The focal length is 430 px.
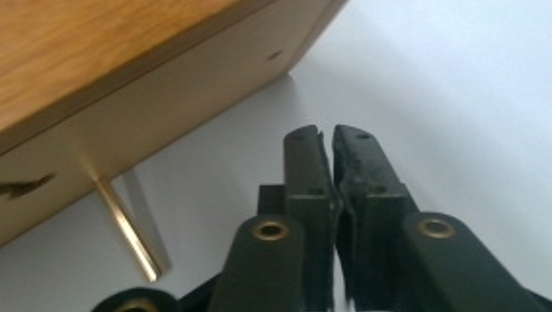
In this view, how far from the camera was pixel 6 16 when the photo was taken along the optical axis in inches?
2.65

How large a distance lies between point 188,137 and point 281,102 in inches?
1.62

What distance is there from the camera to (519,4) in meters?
0.19

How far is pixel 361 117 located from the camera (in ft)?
0.56

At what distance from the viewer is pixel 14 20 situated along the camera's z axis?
6.7 centimetres

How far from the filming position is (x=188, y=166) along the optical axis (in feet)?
0.56

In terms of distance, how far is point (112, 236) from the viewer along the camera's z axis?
0.16 m

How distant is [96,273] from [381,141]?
11.7 centimetres

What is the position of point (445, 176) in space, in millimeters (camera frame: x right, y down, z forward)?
(65, 8, 160)

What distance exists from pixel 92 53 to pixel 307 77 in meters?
0.12

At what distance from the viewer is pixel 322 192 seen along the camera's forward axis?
0.262 ft

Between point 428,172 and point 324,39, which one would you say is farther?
point 324,39

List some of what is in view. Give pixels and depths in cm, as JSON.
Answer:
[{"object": "slim brass support leg", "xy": [129, 233], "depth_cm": 16.2}]

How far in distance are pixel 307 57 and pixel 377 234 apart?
12.3 cm

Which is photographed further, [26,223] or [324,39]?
[324,39]

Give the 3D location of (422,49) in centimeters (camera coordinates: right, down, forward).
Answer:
(6.5, -4.7, 18.2)

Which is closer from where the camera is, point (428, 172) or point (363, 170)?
point (363, 170)

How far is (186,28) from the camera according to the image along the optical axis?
0.233 feet
